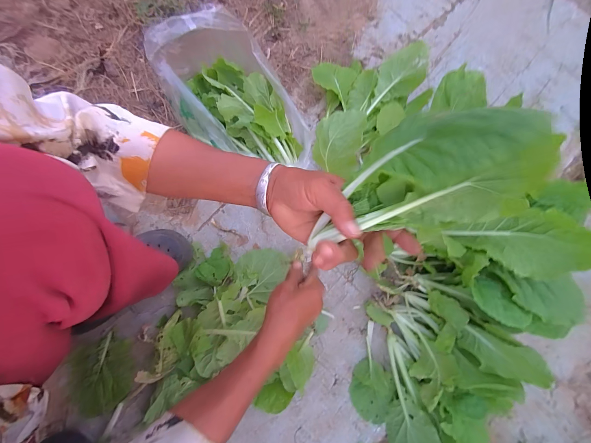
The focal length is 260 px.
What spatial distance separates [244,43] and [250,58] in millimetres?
35

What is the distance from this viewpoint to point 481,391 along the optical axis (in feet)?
1.233

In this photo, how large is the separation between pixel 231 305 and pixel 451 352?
38.0 cm

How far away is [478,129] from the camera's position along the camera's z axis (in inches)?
7.29

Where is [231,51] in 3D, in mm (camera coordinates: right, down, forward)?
(-124, -329, 505)

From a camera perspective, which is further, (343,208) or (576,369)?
(576,369)

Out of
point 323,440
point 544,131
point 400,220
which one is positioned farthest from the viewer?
point 323,440

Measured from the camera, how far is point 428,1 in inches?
28.30

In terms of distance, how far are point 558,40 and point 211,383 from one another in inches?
43.33

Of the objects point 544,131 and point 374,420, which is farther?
point 374,420

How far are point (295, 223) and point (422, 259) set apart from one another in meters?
0.325

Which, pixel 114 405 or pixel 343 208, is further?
pixel 114 405

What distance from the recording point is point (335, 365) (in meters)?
0.496

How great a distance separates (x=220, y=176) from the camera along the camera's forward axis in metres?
0.286

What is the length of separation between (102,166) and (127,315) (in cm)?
35.1

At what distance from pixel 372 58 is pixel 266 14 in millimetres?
307

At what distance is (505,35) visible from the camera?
0.684 metres

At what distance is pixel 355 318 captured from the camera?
20.31 inches

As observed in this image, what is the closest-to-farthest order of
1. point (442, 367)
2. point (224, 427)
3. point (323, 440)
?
point (224, 427), point (442, 367), point (323, 440)

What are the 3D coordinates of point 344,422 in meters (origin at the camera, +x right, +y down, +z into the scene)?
(0.088, 0.360, 0.470)

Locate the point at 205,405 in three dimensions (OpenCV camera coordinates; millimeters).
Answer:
(-95, 196, 279)

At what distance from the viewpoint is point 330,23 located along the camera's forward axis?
698mm

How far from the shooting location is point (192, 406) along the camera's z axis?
11.24 inches
